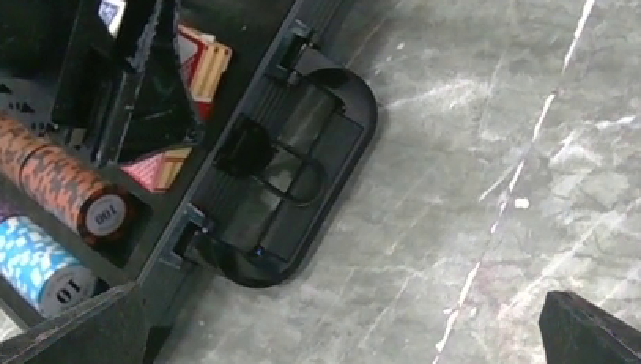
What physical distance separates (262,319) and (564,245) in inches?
7.07

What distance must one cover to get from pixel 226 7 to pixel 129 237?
0.160m

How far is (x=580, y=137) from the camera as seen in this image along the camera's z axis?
0.343 m

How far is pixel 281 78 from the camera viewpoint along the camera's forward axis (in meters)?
0.394

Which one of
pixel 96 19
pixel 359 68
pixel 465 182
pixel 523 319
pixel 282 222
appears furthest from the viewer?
pixel 359 68

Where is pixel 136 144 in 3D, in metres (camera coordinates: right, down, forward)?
(-0.091, -0.018, 0.348)

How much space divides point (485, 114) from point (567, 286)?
0.105 metres

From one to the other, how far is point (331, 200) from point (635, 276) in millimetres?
169

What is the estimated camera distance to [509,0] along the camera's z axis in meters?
0.389

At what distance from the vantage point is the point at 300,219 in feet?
1.286

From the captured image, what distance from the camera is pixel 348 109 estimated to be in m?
0.394

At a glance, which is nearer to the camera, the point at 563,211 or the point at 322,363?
the point at 563,211

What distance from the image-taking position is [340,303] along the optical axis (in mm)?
382

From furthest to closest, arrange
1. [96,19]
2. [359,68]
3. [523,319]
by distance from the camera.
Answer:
[359,68], [523,319], [96,19]

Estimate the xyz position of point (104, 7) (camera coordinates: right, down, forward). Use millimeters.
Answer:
(-95, -77, 315)

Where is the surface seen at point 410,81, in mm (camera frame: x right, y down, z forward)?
(54, -59, 406)

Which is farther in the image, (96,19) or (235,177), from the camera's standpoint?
(235,177)

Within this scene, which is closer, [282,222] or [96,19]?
[96,19]

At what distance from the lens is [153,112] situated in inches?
13.77

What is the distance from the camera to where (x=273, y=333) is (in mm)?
399

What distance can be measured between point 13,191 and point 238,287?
174 millimetres

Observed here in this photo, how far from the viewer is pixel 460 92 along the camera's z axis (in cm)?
38.6

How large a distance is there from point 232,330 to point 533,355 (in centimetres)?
18.2
